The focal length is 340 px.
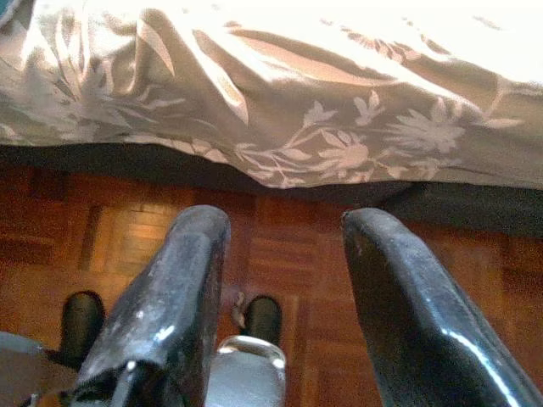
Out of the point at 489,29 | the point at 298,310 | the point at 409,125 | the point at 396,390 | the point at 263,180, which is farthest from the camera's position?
the point at 298,310

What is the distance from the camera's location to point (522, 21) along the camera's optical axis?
0.918ft

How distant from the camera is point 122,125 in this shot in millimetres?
398

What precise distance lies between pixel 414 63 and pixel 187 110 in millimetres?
220

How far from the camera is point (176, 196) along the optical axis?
0.72m

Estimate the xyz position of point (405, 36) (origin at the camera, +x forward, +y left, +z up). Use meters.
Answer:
(0.286, -0.117, 0.141)

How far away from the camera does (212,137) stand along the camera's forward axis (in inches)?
15.76

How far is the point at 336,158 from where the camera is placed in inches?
15.87

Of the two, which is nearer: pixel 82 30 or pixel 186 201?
pixel 82 30

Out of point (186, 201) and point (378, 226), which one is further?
point (186, 201)

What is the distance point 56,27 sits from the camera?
306mm

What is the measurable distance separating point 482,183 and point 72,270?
761 millimetres

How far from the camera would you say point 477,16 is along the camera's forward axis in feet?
0.93

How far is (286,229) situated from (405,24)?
1.596 feet

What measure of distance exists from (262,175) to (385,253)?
0.38m

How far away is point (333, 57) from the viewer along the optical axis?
0.961ft

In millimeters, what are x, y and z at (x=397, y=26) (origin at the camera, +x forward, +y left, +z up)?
(286, -111, 149)

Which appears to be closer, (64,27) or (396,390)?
(396,390)

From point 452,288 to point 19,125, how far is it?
0.50 meters

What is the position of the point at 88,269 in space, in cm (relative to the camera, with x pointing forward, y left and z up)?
(70.5, 37.4, -14.3)

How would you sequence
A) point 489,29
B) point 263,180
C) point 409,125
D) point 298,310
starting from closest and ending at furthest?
point 489,29 → point 409,125 → point 263,180 → point 298,310

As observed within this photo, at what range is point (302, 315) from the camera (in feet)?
2.27

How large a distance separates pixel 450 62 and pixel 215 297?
1.009ft
